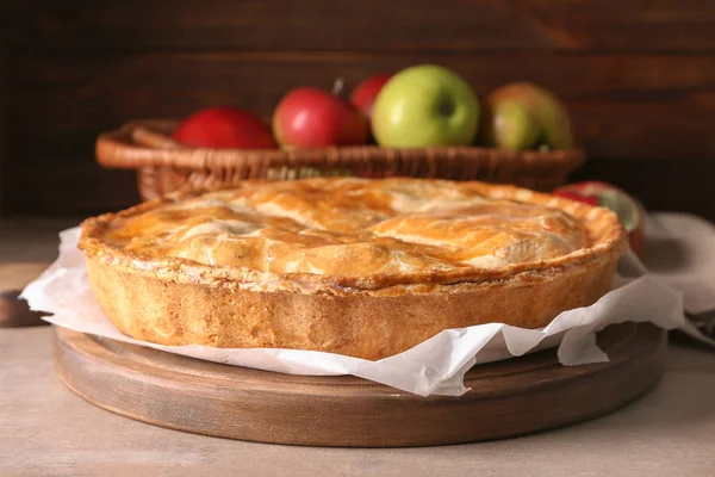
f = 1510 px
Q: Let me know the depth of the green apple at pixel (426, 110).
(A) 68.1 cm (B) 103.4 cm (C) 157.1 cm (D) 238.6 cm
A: (B) 103.4 cm
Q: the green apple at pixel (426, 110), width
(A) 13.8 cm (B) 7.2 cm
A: (B) 7.2 cm
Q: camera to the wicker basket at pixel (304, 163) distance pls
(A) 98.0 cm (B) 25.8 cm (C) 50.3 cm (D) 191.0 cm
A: (A) 98.0 cm
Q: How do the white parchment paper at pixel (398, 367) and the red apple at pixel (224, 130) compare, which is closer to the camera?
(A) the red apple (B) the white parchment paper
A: (B) the white parchment paper
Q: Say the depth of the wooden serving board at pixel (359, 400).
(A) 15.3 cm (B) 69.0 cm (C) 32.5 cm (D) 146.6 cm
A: (B) 69.0 cm
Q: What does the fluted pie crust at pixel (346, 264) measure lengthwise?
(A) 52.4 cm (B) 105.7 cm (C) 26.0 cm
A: (C) 26.0 cm
